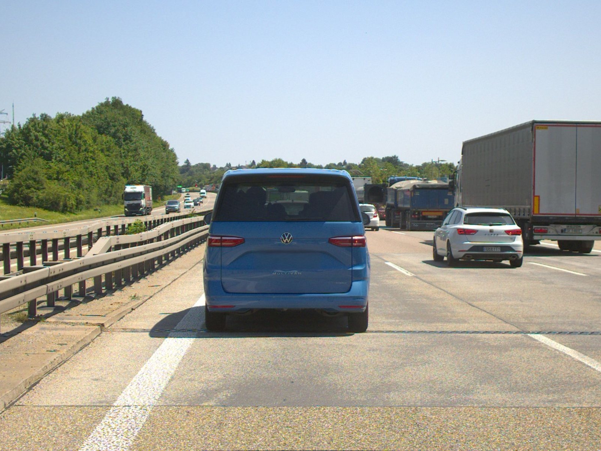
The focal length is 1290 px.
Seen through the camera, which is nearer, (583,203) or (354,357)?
(354,357)

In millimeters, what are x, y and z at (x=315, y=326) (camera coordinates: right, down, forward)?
(175, 1185, 15267)

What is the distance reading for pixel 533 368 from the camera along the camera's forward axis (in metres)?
11.5

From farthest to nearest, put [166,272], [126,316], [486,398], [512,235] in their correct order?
[512,235] > [166,272] > [126,316] > [486,398]

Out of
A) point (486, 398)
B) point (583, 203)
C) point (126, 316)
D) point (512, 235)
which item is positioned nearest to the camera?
point (486, 398)

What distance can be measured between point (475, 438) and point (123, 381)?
343 centimetres

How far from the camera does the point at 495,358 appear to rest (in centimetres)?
1212

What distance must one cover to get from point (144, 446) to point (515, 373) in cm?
431

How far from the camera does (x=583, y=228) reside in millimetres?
37742

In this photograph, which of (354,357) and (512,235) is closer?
(354,357)

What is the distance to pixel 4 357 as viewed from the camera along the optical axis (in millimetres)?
11356

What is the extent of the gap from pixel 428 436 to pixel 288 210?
617 cm

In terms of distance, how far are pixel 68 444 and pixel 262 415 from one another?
1.60 meters

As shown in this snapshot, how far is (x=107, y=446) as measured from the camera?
25.8 ft

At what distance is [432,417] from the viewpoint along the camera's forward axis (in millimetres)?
8876

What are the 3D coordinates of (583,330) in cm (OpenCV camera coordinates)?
(331, 122, 1508)

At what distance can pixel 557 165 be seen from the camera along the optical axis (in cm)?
3748

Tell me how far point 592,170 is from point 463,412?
29.4m

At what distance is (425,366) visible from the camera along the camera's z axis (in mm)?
11520

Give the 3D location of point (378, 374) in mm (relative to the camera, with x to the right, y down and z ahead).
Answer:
(664, 1258, 10954)

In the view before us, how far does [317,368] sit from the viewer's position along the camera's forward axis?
37.1 feet

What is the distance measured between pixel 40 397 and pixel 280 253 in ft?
15.2
